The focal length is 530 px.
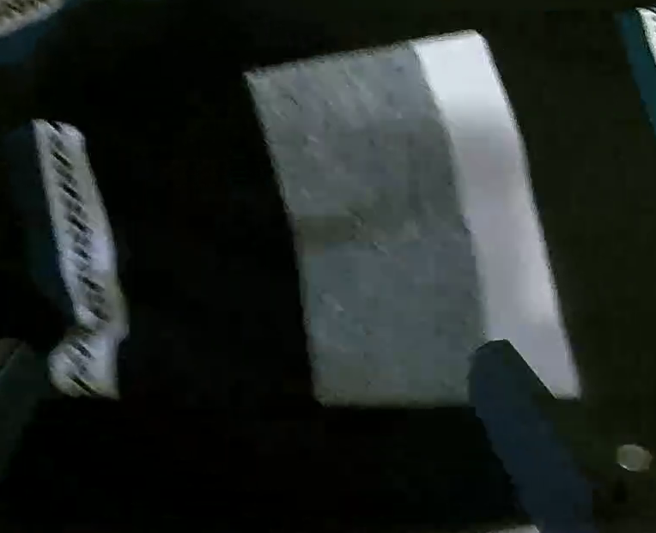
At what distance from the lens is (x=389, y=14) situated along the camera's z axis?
0.662 feet

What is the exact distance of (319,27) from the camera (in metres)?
0.198

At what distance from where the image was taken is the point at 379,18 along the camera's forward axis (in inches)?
7.92

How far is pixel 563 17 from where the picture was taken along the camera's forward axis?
0.681ft

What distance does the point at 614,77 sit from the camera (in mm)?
205

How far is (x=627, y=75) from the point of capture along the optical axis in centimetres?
20.5
